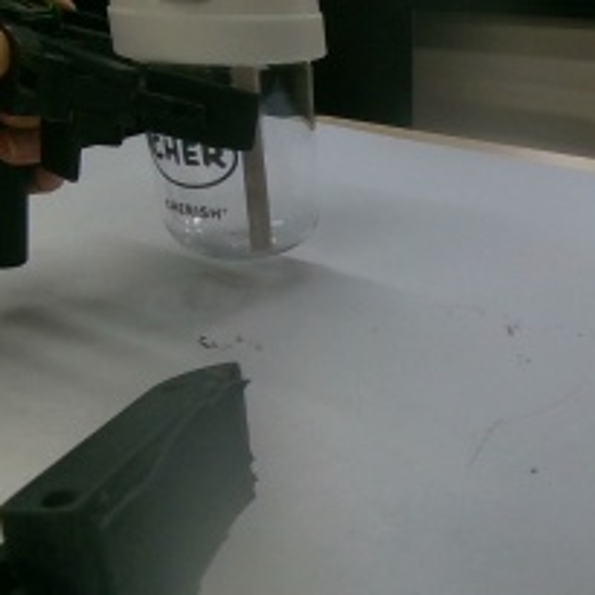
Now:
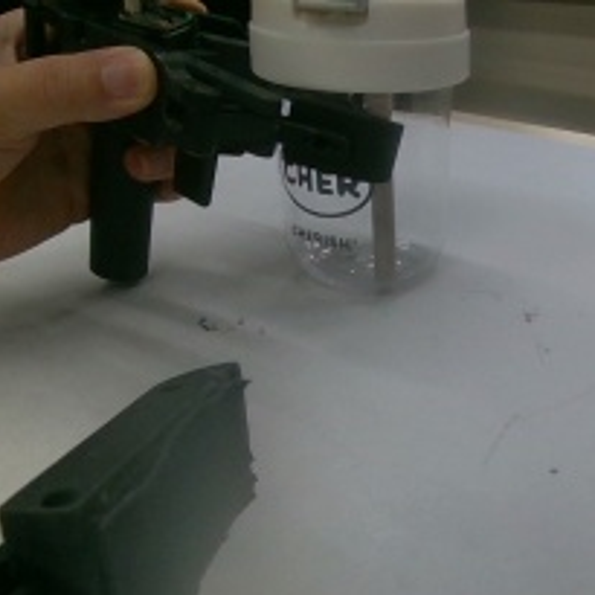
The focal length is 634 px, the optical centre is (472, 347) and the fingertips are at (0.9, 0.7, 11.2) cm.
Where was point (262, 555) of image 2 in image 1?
[262, 552]
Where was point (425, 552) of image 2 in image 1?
[415, 548]
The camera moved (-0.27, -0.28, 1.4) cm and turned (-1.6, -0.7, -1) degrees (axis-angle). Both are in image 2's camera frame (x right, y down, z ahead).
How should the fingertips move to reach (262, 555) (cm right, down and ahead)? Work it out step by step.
Match in image 1: (262, 552)
Lens distortion: small
Without the rotation = (262, 552) rotated by (1.6, 0.7, 1) degrees = (269, 528)
Shift in y = 528 - 555 = -27 px
Pixels from centre = 528 - 347 = 181 px
Depth = (focal length · move down - pixels from centre · move ahead) / shift = (634 · (-0.28) - 181 · 1.4) / (-27) = (-177.52 - 253.4) / (-27) = -430.92 / (-27) = 16.0 cm
Right of the camera = (x - centre x) · depth / focal length = (262 - 472) · 16.0 / 634 = -5.3 cm
Down from the camera = (y - centre y) · depth / focal length = (555 - 347) · 16.0 / 634 = 5.2 cm
From the fingertips = (right, down, depth) - fingertips = (-5.3, 5.2, 16.0) - (0.9, 0.7, 11.2) = (-6.2, 4.5, 4.8) cm
Between the fingers? no
